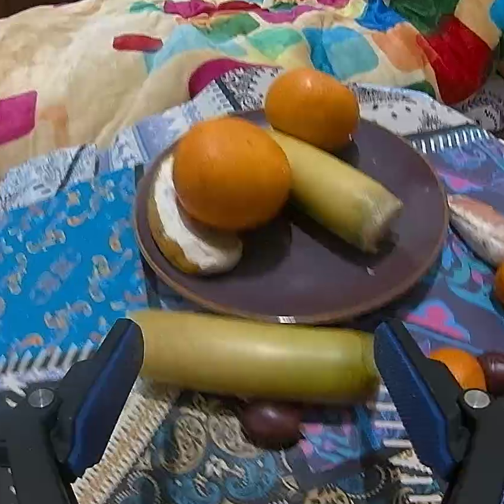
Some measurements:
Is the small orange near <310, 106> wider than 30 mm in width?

yes

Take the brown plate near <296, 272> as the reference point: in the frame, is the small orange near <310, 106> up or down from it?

up

